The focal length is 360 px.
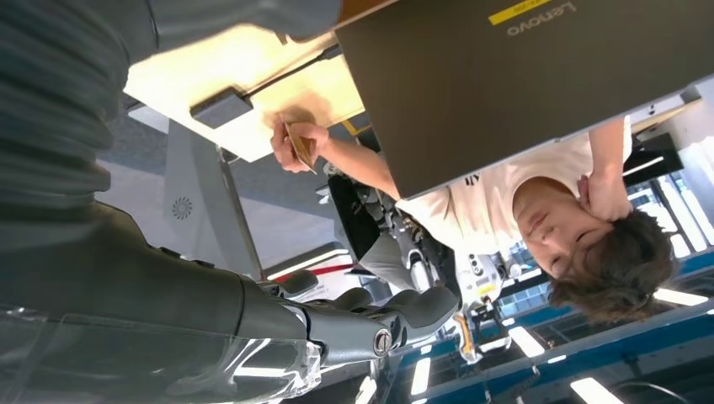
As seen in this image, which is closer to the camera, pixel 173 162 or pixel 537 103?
pixel 537 103

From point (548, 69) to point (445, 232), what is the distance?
641 mm

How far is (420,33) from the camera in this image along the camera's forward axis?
0.362m

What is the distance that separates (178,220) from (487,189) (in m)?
1.197

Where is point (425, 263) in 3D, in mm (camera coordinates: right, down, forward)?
(413, 340, 2154)

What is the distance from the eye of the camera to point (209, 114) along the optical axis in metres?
0.479

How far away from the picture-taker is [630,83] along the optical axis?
0.275 meters

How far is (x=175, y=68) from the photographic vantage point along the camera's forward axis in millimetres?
402

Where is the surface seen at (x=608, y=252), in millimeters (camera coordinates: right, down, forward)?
(409, 74, 582)

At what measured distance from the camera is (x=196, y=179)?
149.3 centimetres

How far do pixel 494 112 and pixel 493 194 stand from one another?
58.9cm

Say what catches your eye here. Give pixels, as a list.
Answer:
- tan ID card (299,145)

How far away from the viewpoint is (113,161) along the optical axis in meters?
1.909

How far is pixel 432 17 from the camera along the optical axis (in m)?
0.366

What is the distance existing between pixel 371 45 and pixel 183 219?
1315 millimetres

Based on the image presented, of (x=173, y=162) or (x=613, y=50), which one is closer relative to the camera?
(x=613, y=50)

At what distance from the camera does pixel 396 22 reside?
377 millimetres
